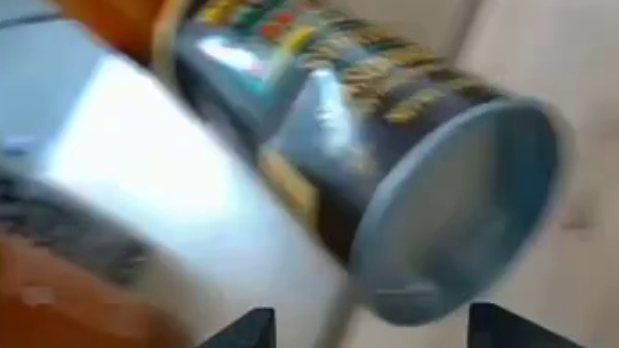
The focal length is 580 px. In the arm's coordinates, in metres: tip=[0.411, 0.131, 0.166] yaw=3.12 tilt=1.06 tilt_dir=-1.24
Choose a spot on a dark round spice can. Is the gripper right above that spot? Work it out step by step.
Dark round spice can: at (409, 156)
Spot straight below the gripper: (389, 340)
Gap right in the image ~ 0.019 m
Gap up in the image ~ 0.019 m
Image right, in the arm's axes = (cos(yaw), sin(yaw)) = (cos(3.12), sin(3.12)) = (-1.000, 0.022)
Image up, in the arm's axes = (-sin(yaw), cos(yaw)) = (-0.022, -1.000)
Move = gap right * image right + gap up * image up = 0.019 * (-1.000, 0.022) + 0.019 * (-0.022, -1.000) = (-0.019, -0.019) m
Target = tip + move = (0.411, 0.131) + (-0.019, -0.019) = (0.392, 0.112) m
Distance to move = sqrt((-0.019)**2 + (-0.019)**2) = 0.027 m
Lined up (within 0.02 m)? 0.027 >= 0.02, so no
